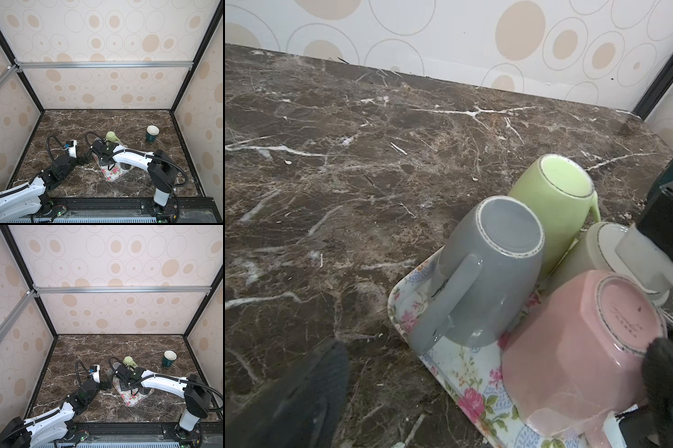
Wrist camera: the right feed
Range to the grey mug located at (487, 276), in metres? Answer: 0.199 m
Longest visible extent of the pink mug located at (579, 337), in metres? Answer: 0.122 m
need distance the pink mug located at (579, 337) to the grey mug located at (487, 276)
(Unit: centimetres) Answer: 6.5 cm
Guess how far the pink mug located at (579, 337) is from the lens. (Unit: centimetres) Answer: 17.6 cm
